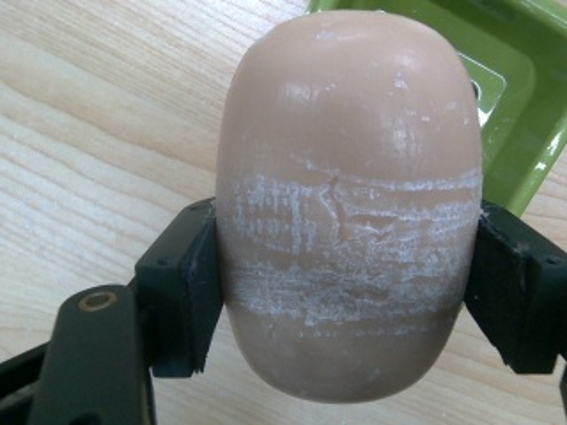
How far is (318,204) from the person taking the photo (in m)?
0.067

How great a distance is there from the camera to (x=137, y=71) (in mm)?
156

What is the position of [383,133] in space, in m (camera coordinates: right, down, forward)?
(0.017, -0.013, 0.063)

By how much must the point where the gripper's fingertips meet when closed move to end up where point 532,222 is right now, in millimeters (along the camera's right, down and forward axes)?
(92, -2, 50)

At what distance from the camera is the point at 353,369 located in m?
0.076

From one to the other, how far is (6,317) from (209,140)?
0.417ft

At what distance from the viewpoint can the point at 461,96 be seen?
0.068 meters

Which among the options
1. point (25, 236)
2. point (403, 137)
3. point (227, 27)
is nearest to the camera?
point (403, 137)

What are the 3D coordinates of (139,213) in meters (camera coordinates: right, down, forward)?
(-0.061, 0.000, 0.171)

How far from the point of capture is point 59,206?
0.173 m

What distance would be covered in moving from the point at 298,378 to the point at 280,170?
0.043 meters

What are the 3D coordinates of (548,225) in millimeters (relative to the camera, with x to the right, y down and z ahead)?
(118, 6, 161)

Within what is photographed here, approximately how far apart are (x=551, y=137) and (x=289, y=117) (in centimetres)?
10.4

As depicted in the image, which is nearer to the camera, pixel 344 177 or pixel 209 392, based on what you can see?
pixel 344 177

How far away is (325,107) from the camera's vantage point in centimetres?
6.2

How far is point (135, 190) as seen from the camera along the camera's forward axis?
168 millimetres

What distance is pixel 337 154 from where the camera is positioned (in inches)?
2.52

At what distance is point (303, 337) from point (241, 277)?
1.7 cm

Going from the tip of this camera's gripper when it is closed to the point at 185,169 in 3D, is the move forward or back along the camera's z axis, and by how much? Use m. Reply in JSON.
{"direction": "forward", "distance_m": 0.053}

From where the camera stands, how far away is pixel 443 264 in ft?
0.242

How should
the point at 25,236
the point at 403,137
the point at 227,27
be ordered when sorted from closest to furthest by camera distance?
1. the point at 403,137
2. the point at 227,27
3. the point at 25,236

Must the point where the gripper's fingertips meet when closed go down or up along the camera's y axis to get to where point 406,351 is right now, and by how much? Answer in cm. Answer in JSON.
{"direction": "down", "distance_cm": 2.2}

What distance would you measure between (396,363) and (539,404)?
6.42 inches

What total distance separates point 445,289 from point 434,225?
15mm

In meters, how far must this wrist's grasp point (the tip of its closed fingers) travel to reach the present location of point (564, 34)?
0.094

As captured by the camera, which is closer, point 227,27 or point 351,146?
point 351,146

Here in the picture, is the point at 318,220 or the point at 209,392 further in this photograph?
the point at 209,392
